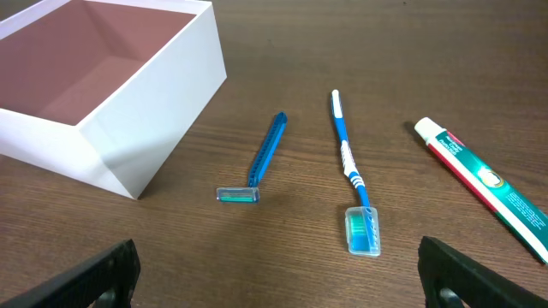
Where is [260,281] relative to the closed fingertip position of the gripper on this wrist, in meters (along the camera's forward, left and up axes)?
(0.105, 0.008, -0.058)

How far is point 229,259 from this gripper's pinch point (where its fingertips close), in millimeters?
129

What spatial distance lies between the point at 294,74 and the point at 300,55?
0.153 ft

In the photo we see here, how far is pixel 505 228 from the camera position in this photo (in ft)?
0.703

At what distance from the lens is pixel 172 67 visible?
0.809 feet

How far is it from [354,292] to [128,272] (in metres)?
0.157

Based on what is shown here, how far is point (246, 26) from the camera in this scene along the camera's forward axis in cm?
44.7

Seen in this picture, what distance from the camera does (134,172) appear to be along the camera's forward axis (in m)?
0.238

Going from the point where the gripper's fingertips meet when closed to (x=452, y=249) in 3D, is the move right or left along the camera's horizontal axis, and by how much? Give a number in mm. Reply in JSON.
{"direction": "right", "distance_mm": 54}

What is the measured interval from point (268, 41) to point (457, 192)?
0.313 metres

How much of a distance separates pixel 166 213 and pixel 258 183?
0.083 meters

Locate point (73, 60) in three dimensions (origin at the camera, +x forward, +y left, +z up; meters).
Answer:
(0.353, 0.255, 0.119)

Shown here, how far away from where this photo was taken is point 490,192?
0.218 meters

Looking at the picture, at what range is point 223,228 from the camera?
0.227 meters

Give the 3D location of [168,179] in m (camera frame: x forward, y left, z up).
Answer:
(0.261, 0.097, -0.025)

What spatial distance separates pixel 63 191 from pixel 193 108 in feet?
0.476

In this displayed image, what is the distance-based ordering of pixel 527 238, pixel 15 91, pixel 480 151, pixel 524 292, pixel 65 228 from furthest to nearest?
pixel 15 91 → pixel 480 151 → pixel 65 228 → pixel 527 238 → pixel 524 292

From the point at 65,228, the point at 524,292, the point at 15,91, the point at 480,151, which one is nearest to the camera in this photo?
the point at 524,292

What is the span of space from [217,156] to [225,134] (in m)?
0.031

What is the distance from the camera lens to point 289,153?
0.274 metres

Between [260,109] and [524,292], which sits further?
[260,109]

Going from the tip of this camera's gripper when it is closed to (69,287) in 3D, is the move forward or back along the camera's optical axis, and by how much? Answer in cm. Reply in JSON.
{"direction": "back", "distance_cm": 3.0}

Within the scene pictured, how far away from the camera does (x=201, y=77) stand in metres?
0.296

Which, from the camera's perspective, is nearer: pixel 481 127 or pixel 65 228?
pixel 65 228

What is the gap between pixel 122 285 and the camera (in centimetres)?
8.6

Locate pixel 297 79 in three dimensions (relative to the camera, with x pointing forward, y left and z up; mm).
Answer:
(350, -33, 93)

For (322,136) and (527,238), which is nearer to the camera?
(527,238)
